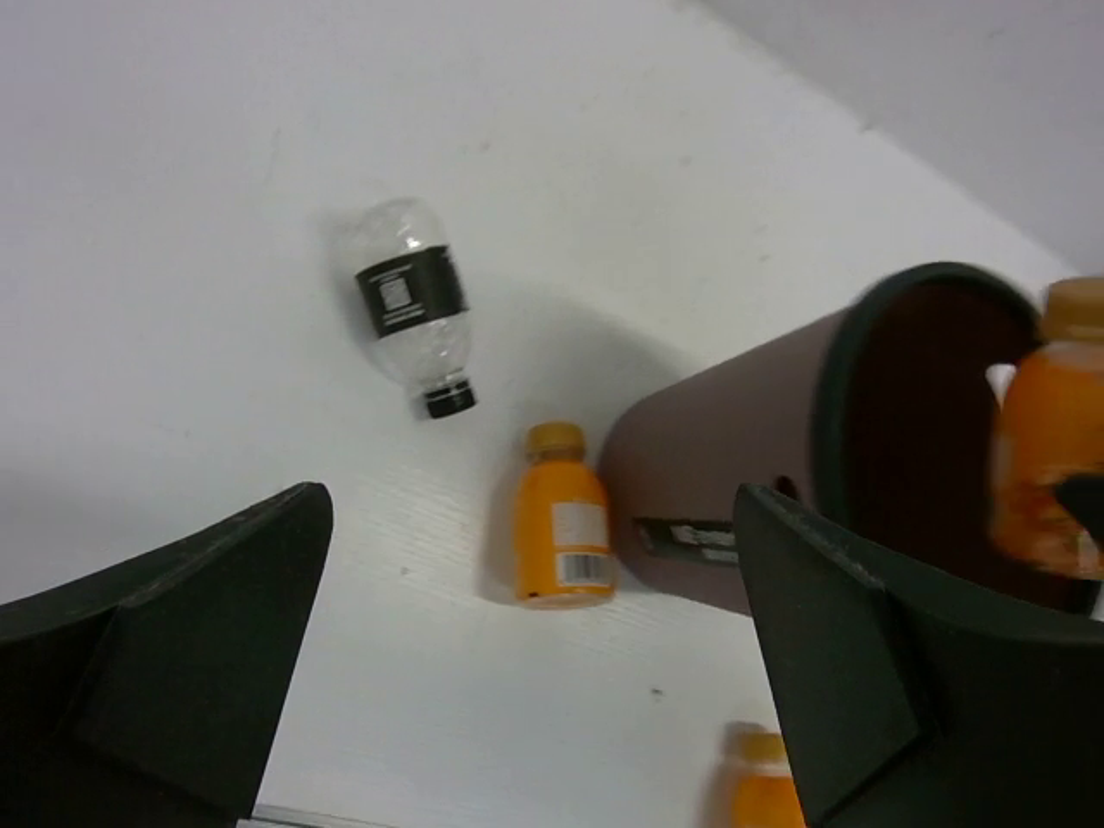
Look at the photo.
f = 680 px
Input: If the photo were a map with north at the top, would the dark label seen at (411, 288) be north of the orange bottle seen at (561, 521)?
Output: yes
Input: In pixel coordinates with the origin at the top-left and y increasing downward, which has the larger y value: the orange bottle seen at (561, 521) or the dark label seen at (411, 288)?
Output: the orange bottle
